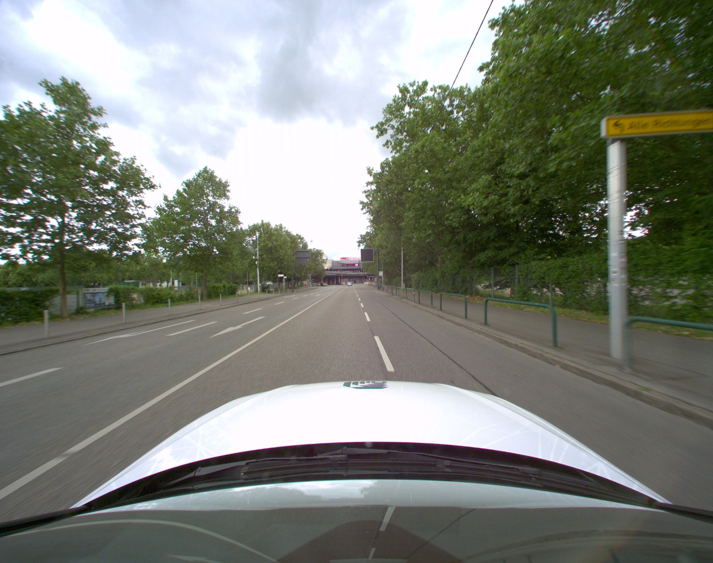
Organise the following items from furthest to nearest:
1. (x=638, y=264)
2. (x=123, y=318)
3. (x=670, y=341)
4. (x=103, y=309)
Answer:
(x=103, y=309), (x=123, y=318), (x=638, y=264), (x=670, y=341)

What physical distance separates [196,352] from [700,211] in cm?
1318

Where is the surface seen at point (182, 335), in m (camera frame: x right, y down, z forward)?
(-5.78, 1.78, 8.63)

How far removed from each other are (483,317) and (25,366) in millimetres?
12794

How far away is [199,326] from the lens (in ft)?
34.3

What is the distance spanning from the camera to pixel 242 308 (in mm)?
18959

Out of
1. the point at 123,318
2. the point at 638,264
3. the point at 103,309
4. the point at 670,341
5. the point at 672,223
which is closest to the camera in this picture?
the point at 670,341

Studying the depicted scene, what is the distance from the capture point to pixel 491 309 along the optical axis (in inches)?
492

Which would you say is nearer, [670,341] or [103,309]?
[670,341]

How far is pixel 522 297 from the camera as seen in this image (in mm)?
13944

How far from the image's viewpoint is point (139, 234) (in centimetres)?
1401

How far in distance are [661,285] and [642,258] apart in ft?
2.91

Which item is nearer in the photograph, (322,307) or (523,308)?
(523,308)

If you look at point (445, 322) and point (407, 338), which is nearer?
point (407, 338)

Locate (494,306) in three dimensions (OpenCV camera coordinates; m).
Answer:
(6.79, 1.35, 13.63)

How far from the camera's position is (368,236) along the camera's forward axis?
203ft

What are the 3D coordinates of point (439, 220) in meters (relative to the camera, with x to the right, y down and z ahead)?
(5.39, -4.04, 18.38)

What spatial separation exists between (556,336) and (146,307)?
73.4ft

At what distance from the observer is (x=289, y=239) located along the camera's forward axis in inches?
2046

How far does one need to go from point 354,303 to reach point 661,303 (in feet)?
48.9

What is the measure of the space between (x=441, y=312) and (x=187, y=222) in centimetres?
2449

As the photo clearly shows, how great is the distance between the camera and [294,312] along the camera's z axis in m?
14.2

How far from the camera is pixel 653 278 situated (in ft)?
25.8
